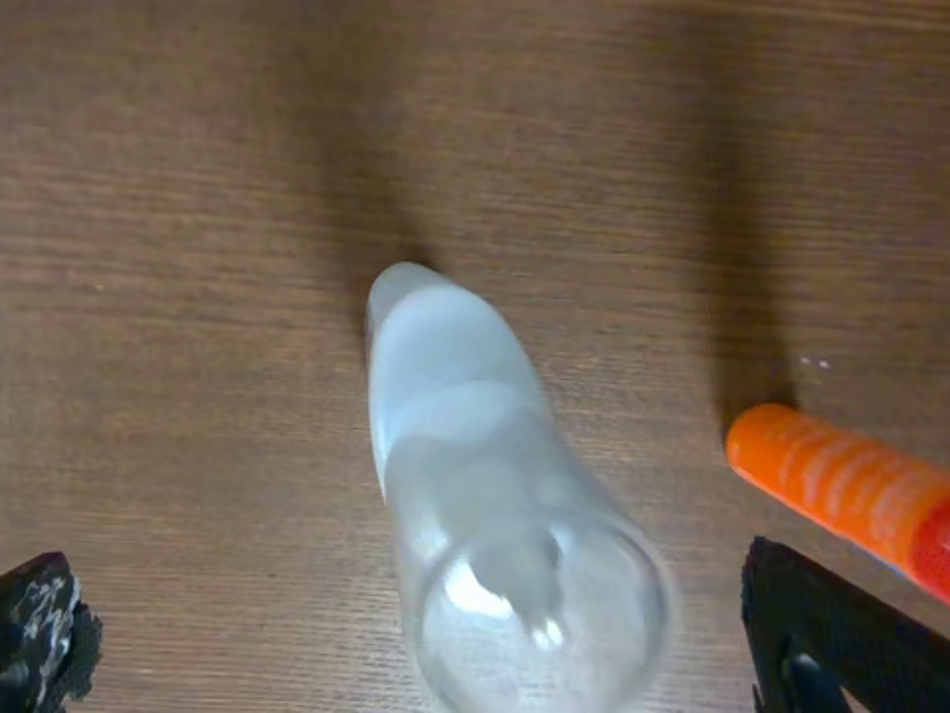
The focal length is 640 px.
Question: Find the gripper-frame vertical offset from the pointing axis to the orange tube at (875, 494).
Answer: Down: 2.5 cm.

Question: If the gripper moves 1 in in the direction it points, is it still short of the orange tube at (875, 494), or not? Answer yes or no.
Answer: Yes.

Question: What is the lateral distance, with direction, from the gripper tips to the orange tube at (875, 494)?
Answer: Right: 12.0 cm.

